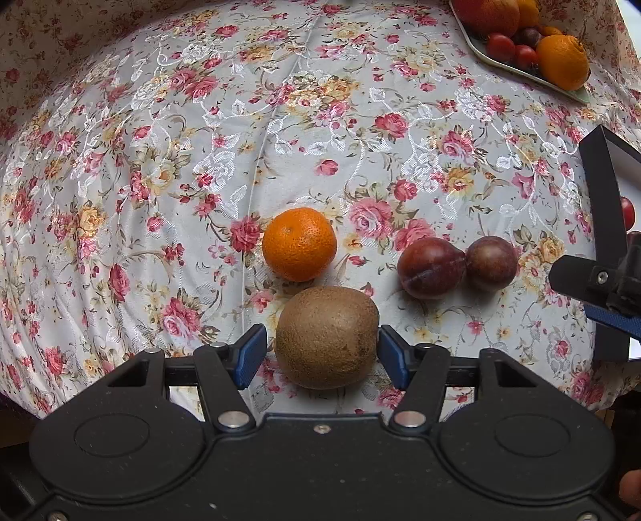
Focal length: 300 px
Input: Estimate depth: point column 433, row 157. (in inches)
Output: 7.6 in.
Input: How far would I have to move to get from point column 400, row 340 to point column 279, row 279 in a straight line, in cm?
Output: 8.6 cm.
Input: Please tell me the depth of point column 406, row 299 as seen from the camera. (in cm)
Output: 17.5 cm.
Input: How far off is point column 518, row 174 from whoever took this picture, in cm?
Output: 19.3 cm.
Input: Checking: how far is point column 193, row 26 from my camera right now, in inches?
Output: 9.0 in.
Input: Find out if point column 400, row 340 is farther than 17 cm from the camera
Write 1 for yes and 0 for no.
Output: 0
